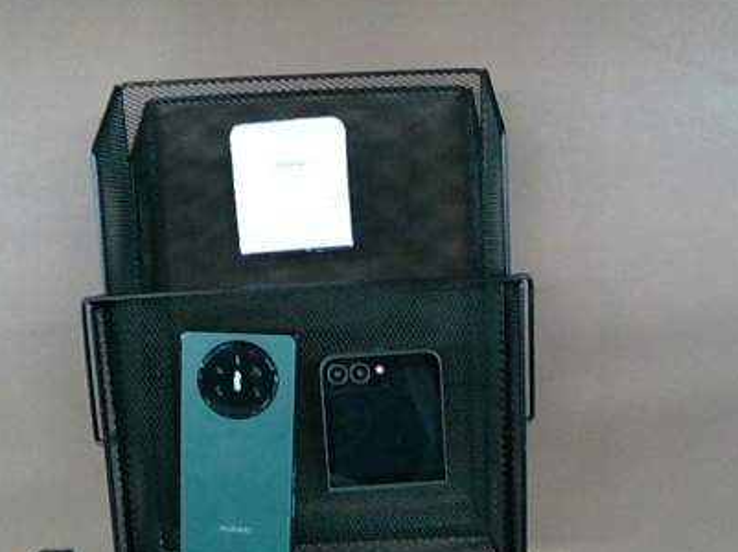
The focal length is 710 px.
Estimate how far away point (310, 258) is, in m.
0.549
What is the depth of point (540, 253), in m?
0.552
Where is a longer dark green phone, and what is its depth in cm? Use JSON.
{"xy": [240, 455], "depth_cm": 43.1}
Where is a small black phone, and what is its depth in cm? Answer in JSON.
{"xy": [383, 418], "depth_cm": 42.5}
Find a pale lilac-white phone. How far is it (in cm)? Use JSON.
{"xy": [293, 186], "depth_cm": 53.7}
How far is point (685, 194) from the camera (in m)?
0.547
